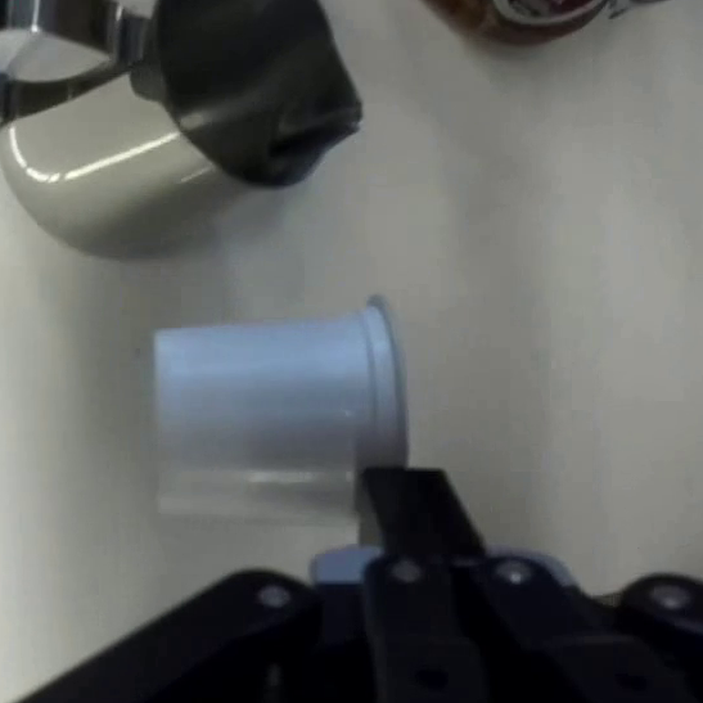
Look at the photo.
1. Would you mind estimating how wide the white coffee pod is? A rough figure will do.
0.05 metres
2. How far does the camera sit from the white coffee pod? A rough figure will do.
0.17 metres
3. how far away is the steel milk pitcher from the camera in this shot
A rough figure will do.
0.26 metres
